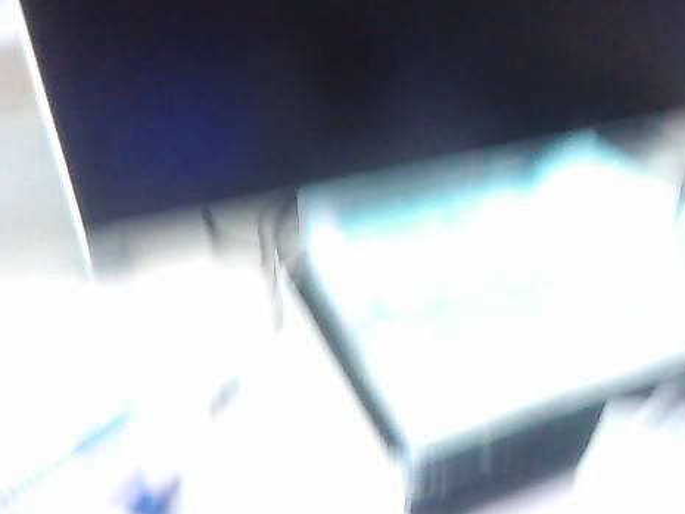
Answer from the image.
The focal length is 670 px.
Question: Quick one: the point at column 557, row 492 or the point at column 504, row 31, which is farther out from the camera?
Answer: The point at column 557, row 492.

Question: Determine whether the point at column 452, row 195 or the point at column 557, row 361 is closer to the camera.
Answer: The point at column 557, row 361.

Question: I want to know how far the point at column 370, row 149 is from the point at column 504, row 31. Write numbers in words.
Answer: Nine centimetres.

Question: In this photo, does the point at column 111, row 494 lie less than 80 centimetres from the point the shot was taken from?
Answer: Yes.

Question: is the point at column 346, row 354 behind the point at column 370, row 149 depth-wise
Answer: Yes.

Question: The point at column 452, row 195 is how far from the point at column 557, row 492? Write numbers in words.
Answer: Twenty-two centimetres.

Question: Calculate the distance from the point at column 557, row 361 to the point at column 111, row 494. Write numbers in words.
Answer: Twenty-eight centimetres.

